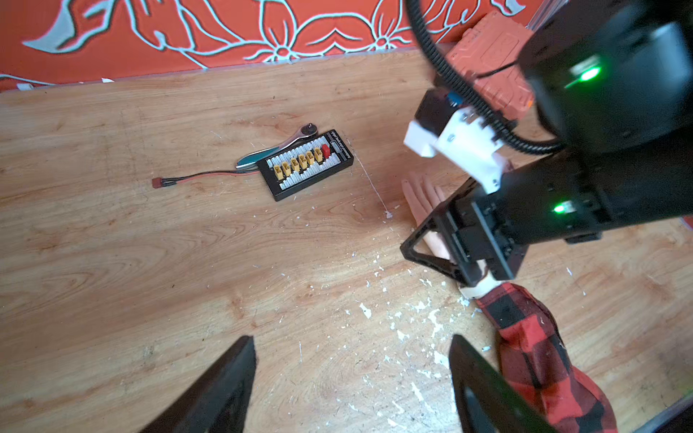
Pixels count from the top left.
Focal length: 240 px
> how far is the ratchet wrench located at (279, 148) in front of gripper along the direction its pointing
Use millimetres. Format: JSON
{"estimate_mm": 347}
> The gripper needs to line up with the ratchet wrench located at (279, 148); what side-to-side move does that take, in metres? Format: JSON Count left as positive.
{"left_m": 0.119}
